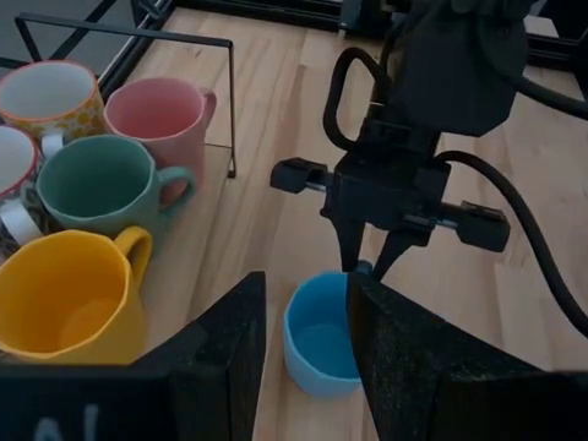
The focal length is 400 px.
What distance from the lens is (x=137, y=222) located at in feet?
0.99

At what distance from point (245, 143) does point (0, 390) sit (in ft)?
1.70

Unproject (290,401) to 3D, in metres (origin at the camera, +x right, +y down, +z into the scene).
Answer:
(-0.003, 0.162, 0.353)

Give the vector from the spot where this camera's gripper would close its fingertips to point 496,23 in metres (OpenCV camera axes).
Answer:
(0.094, -0.117, 0.089)

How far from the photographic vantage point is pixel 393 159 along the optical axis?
0.900 feet

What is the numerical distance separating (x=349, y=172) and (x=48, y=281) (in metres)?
0.23

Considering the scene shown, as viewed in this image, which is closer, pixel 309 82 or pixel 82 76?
pixel 82 76

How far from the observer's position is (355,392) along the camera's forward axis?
0.36 m

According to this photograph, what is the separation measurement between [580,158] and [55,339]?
2.275ft

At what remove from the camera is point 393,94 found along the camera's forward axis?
21.9 centimetres

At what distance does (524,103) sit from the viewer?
0.66 m

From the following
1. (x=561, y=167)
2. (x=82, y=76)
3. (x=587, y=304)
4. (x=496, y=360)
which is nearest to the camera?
(x=496, y=360)

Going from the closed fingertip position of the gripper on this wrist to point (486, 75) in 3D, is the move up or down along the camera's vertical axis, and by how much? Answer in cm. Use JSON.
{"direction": "up", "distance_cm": 9.4}

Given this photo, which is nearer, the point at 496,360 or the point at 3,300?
the point at 496,360

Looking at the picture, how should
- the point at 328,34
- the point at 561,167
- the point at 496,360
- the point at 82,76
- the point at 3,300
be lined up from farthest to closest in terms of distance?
the point at 328,34 → the point at 561,167 → the point at 82,76 → the point at 3,300 → the point at 496,360

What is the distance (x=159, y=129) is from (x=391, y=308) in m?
0.36

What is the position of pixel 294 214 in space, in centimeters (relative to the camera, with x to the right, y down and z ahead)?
(0.0, -0.7, 47.6)

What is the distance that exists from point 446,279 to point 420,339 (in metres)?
0.41

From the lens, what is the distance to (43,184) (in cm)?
29.2

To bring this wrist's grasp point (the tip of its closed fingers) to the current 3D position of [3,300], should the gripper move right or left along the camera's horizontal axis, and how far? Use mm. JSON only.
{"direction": "left", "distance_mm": 194}

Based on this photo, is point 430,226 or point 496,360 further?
point 430,226

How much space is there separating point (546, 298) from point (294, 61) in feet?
1.63

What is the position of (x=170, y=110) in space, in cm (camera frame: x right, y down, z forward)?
(-12.1, -10.7, 38.4)

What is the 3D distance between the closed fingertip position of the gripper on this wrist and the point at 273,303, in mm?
305

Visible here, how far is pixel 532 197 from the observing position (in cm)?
53.4

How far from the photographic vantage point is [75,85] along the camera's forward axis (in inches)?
13.94

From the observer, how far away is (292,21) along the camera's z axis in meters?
0.73
